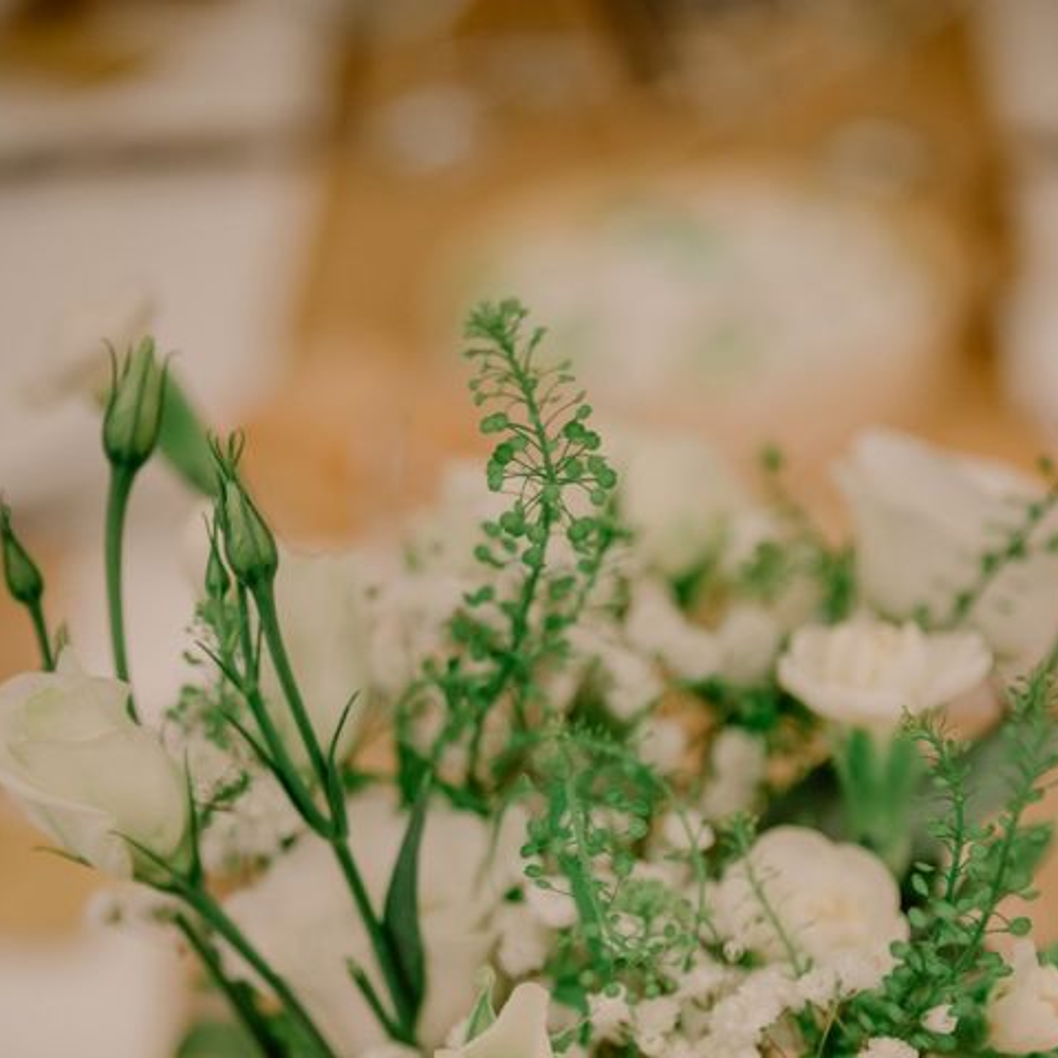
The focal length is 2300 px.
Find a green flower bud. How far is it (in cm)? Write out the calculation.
Position in the image: (135, 406)
Endpoints: (124, 466), (146, 338)
Span in the image = sqrt((146 - 124)^2 + (466 - 338)^2) = 130 px
Actual span ≈ 2.9 cm
Depth = focal length * actual span / span in the image = 2300 * 2.9 / 130 = 51.3 cm
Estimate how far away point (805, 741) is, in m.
0.592
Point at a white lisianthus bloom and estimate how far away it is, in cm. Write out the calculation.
Position in the image: (336, 933)
Endpoints: (236, 966), (512, 869)
Span in the image = sqrt((512 - 236)^2 + (966 - 869)^2) = 293 px
Actual span ≈ 6.7 cm
Depth = focal length * actual span / span in the image = 2300 * 6.7 / 293 = 52.6 cm
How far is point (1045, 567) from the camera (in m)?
0.563
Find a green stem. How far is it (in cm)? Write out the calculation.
Position in the image: (336, 803)
Endpoints: (256, 587), (411, 1041)
Span in the image = sqrt((411 - 256)^2 + (1041 - 587)^2) = 480 px
Actual span ≈ 9.7 cm
Depth = focal length * actual span / span in the image = 2300 * 9.7 / 480 = 46.5 cm
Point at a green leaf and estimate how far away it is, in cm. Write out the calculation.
Position in the image: (406, 904)
Endpoints: (413, 1015), (424, 781)
Span in the image = sqrt((424 - 413)^2 + (1015 - 781)^2) = 234 px
Actual span ≈ 5.2 cm
Depth = focal length * actual span / span in the image = 2300 * 5.2 / 234 = 51.1 cm
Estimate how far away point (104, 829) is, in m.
0.471
